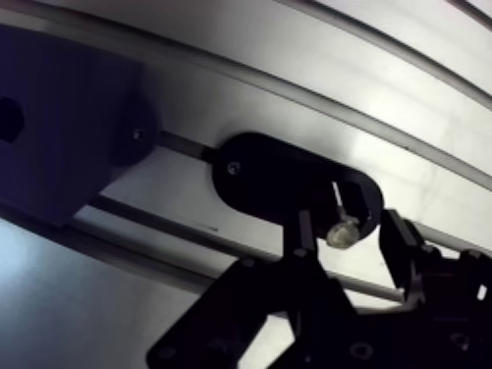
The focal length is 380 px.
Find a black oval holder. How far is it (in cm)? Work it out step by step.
Position in the image: (260, 172)
Edge pixels: (278, 225), (306, 151)
Size in pixels = √((306 − 278)² + (225 − 151)²) = 79 px
Physical size ≈ 4.5 cm
Distance = focal length × physical size / size in pixels = 380 × 4.5 / 79 = 21.6 cm
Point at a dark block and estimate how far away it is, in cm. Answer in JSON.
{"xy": [54, 127], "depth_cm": 13.1}
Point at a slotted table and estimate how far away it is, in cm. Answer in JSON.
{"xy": [456, 127], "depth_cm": 22.3}
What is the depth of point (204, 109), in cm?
20.3
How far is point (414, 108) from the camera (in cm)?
21.7
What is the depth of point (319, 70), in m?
0.205
